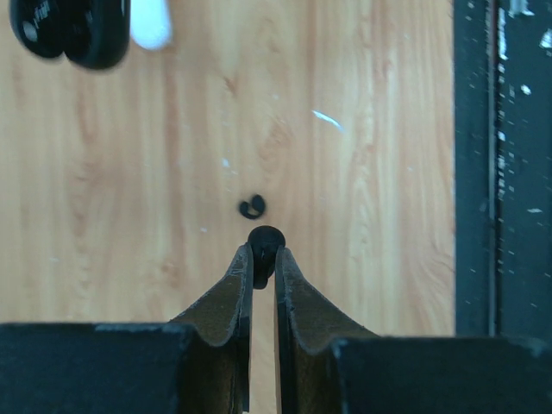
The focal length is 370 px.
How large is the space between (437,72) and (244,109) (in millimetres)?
179

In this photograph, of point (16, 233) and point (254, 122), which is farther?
point (16, 233)

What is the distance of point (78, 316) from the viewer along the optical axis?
0.398 meters

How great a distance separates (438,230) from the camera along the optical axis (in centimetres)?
34.2

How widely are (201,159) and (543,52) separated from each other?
320 millimetres

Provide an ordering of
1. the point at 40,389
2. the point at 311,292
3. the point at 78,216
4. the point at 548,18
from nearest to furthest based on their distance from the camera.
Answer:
the point at 40,389, the point at 311,292, the point at 548,18, the point at 78,216

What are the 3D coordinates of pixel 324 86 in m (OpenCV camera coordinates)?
(0.045, -0.113, 0.351)

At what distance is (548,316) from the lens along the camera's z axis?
0.329 m

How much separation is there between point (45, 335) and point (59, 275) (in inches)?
16.95

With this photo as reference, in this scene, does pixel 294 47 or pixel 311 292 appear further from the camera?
pixel 294 47

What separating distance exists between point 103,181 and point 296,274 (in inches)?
13.29

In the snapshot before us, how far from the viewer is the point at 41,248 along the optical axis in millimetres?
401

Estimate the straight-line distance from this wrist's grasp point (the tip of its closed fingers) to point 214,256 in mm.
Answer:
234

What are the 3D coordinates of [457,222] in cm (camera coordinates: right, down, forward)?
(16.6, 1.5, 34.2)

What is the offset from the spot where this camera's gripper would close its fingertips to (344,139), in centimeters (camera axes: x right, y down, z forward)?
(6.8, -8.2, 20.1)

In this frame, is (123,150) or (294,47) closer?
(294,47)

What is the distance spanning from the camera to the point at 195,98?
1.211ft

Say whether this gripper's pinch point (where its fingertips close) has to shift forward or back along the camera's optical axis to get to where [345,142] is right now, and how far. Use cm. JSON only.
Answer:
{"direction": "forward", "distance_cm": 20.1}

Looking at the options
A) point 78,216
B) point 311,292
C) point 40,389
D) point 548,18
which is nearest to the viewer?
point 40,389

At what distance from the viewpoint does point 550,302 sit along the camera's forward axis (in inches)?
12.93

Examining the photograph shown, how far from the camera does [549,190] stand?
32.6 cm

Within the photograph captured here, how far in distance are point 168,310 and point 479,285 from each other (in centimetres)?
30.2

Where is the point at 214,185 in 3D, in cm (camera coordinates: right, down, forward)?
(-6.2, -2.2, 37.0)

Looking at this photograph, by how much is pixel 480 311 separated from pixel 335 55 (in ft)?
0.891

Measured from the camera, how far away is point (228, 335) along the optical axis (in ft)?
0.216

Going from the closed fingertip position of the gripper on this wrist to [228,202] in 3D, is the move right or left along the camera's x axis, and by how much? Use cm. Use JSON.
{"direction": "left", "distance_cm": 4.3}

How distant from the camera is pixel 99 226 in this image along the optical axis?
0.390 metres
